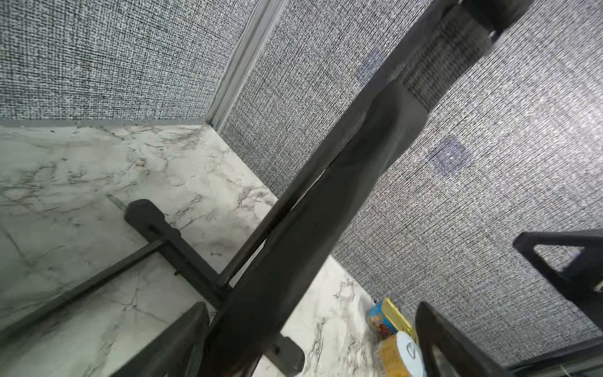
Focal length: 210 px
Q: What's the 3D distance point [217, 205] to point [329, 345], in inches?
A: around 11.8 in
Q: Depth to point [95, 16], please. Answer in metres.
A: around 0.274 m
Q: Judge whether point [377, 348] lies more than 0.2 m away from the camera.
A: yes
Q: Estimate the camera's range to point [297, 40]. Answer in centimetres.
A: around 46.4 cm
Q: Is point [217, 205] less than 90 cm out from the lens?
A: yes
